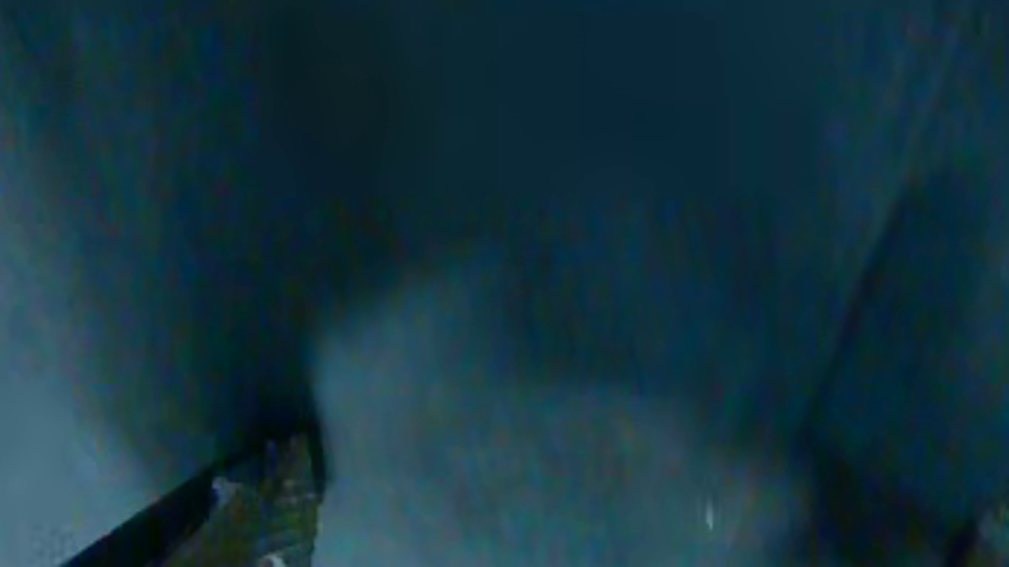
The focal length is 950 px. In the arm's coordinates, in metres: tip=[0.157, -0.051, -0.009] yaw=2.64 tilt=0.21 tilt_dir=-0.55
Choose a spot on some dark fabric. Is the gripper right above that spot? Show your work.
Dark fabric: at (667, 71)
Where the gripper would land: (632, 466)
Offset right in the picture ~ 0.002 m
Offset up in the picture ~ 0.044 m
Picture right, in the arm's axes = (cos(yaw), sin(yaw)) = (cos(2.64), sin(2.64)) = (-0.877, 0.481)
Picture up, in the arm's axes = (-sin(yaw), cos(yaw)) = (-0.481, -0.877)
Move = offset right * picture right + offset up * picture up = 0.002 * (-0.877, 0.481) + 0.044 * (-0.481, -0.877) = (-0.023, -0.038) m
New position = tip + move = (0.157, -0.051) + (-0.023, -0.038) = (0.134, -0.089) m
Distance to move = sqrt((-0.023)**2 + (-0.038)**2) = 0.044 m
Lined up (within 0.02 m)? 0.044 >= 0.02, so no
